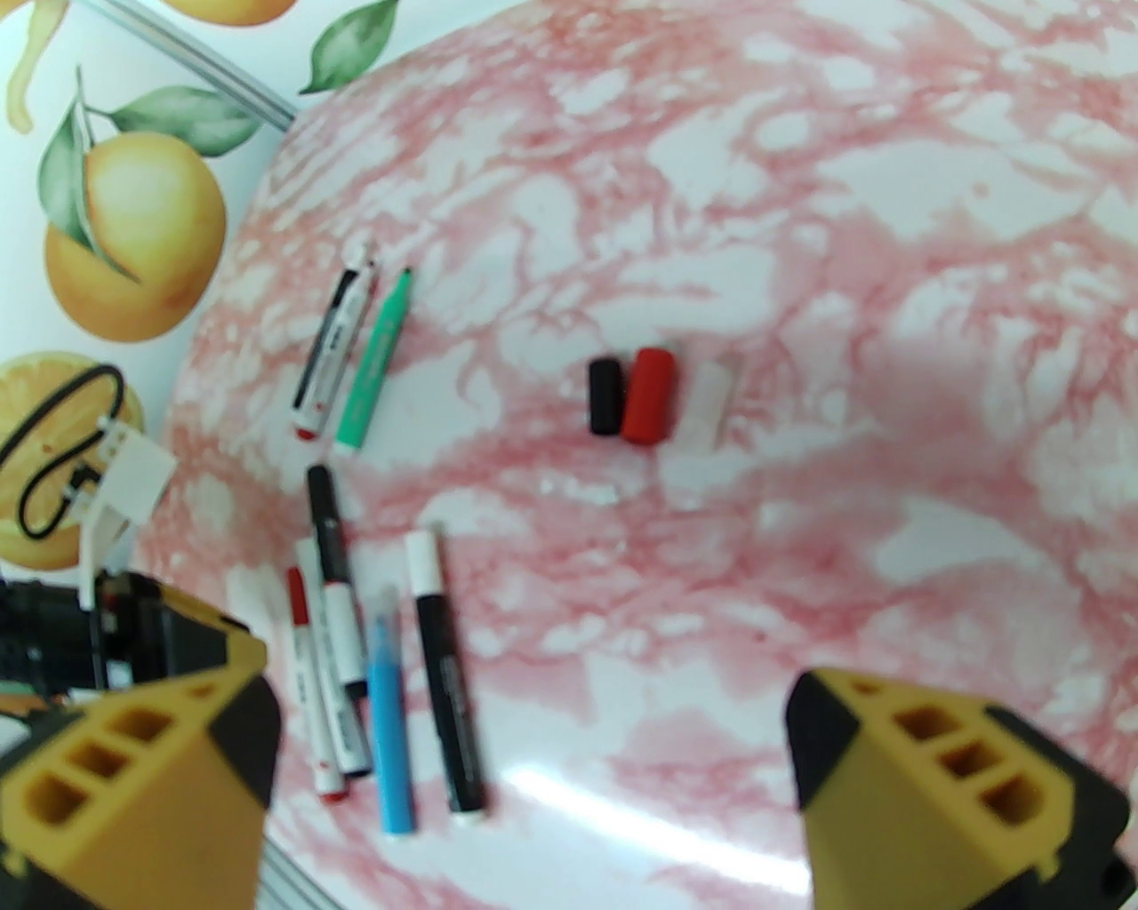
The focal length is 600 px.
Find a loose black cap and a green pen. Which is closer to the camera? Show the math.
Loose black cap: at (605, 395), depth ≈ 24.3 cm
Green pen: at (377, 364), depth ≈ 34.2 cm
Depths: 24.3 < 34.2
Closer: loose black cap
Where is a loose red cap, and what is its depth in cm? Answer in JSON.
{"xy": [648, 395], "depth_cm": 23.1}
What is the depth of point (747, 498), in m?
0.21
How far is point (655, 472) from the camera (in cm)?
23.3
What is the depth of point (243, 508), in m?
0.41
